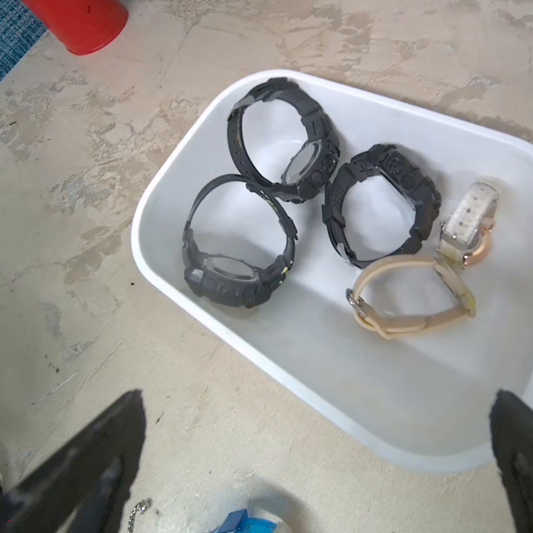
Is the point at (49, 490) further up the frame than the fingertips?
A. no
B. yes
A
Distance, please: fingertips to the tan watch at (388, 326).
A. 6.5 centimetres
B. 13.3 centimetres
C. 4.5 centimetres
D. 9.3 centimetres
B
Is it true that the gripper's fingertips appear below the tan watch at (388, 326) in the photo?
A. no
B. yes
B
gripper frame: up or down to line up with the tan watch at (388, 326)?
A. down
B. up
A
